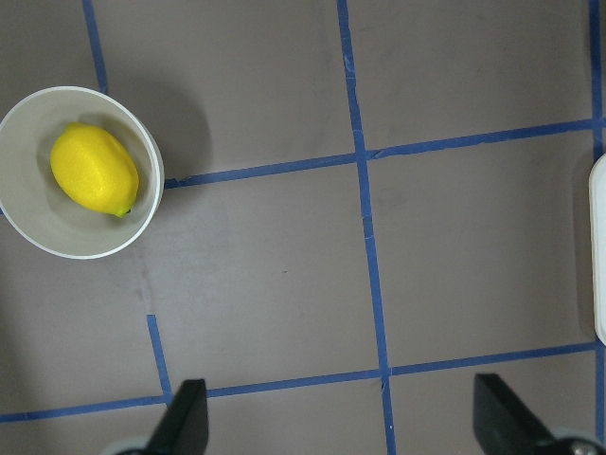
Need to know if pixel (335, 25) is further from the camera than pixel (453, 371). Nope
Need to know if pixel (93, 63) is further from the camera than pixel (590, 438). Nope
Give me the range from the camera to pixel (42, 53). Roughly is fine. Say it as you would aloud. Four hundred thirty-one millimetres
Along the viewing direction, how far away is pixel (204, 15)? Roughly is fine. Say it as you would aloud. Four hundred twenty-two millimetres
